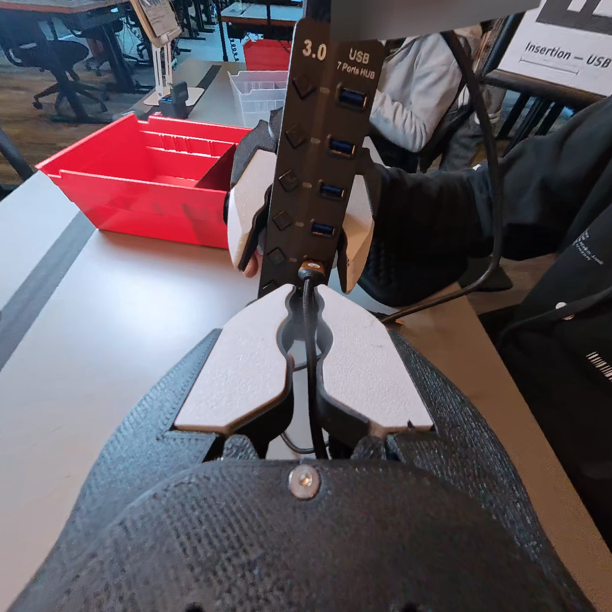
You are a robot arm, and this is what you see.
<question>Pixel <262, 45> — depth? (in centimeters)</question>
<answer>~115.2 cm</answer>
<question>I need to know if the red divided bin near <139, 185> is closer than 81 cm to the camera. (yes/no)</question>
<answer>Yes</answer>
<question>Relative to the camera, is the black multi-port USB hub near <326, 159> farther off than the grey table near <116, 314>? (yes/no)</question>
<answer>No</answer>
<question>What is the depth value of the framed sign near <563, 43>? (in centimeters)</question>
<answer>~44.9 cm</answer>
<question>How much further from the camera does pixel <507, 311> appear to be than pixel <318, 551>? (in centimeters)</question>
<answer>~36.6 cm</answer>
